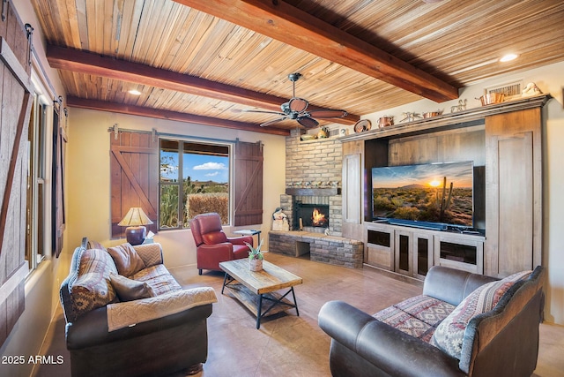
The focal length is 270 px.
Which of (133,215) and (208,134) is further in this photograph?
(208,134)

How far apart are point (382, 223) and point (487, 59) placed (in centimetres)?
266

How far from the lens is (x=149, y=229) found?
4.75 metres

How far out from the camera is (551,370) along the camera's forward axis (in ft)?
6.98

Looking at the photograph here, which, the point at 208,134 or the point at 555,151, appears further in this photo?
the point at 208,134

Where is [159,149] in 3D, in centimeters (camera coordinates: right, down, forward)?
(-228, -72, 499)

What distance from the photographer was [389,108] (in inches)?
179

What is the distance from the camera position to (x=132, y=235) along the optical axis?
3.93 m

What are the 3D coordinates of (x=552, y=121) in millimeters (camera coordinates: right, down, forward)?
(2936, -726, 2895)

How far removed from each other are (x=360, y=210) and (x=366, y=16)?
3323mm

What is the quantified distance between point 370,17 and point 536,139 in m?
2.37

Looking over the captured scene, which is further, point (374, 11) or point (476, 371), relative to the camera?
point (374, 11)

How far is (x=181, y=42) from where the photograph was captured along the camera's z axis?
2506 millimetres

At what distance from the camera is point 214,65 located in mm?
2984

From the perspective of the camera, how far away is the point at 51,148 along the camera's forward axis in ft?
9.21

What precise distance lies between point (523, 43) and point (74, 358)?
4433 millimetres

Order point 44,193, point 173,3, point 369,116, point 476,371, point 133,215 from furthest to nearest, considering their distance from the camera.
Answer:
point 369,116 → point 133,215 → point 44,193 → point 173,3 → point 476,371

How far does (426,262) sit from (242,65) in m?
3.68

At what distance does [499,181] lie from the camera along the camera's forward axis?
317cm

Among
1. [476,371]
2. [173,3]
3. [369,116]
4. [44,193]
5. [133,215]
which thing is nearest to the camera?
[476,371]

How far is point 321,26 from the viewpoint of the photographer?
7.04 feet

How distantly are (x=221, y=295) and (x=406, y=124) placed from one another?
3.69 metres

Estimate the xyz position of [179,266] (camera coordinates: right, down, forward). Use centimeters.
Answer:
(-192, 145, 500)
